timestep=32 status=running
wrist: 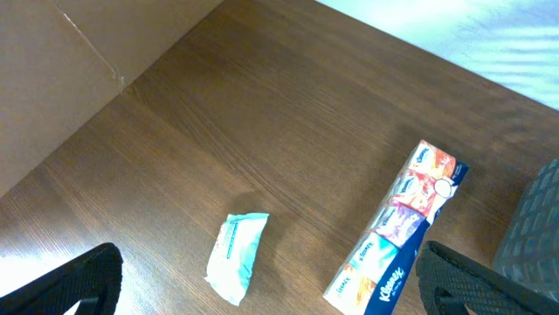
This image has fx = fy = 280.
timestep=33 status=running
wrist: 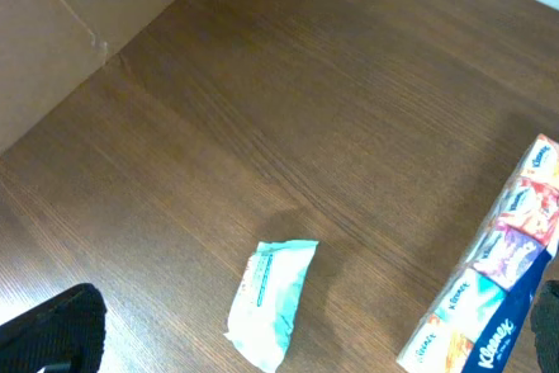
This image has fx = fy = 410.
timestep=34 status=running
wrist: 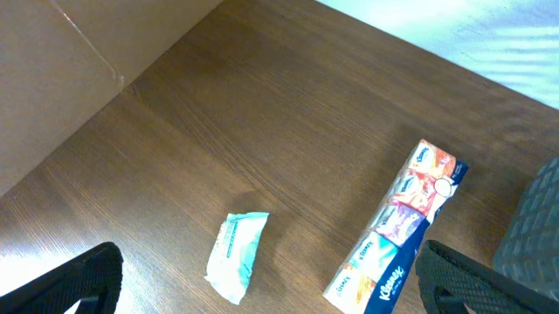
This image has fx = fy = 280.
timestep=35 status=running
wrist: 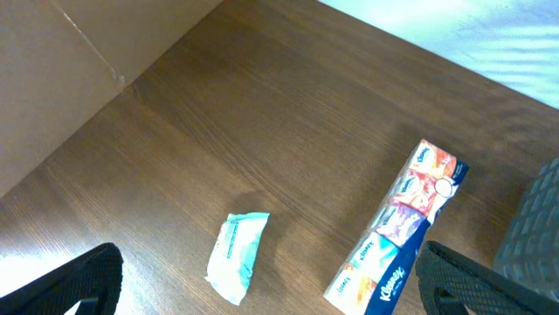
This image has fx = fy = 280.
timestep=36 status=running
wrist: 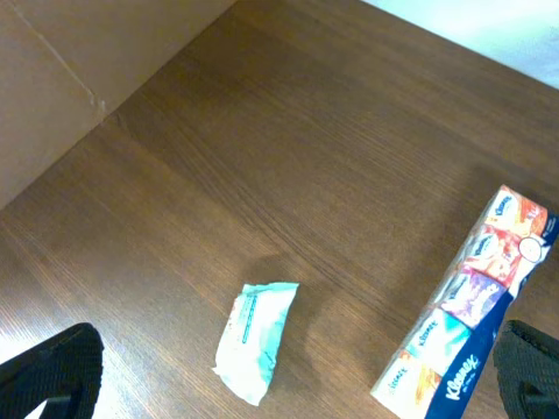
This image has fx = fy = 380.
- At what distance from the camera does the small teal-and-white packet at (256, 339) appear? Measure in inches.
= 15.3
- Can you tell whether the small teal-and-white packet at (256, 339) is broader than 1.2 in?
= Yes.
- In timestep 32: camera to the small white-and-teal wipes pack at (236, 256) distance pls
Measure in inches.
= 15.2
